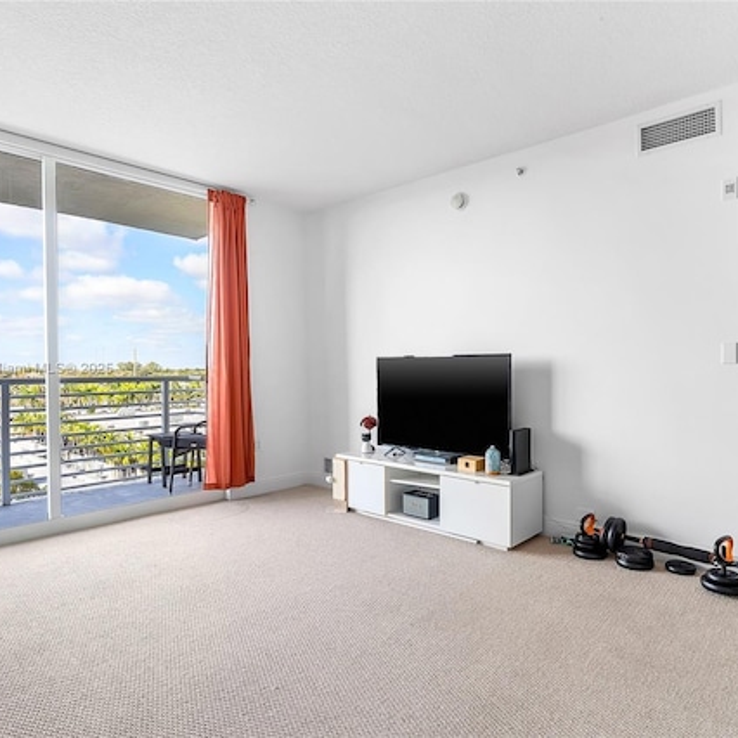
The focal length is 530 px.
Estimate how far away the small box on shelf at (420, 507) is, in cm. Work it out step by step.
Opposite edges: (402, 504), (439, 504)
Actual span ≈ 26.0 cm
Span in the image = 439 - 402 = 37 px
Distance = focal length · actual span / span in the image = 530 · 26.0 / 37 = 372.4 cm
